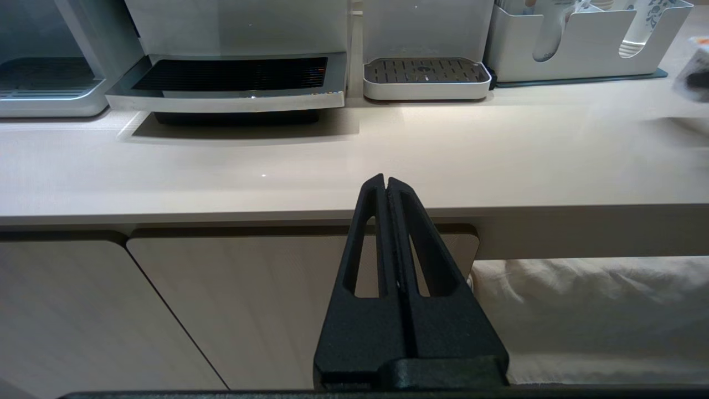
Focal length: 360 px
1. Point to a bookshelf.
no bookshelf in this image
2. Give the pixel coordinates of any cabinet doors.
(221, 299)
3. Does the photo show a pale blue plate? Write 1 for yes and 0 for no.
0
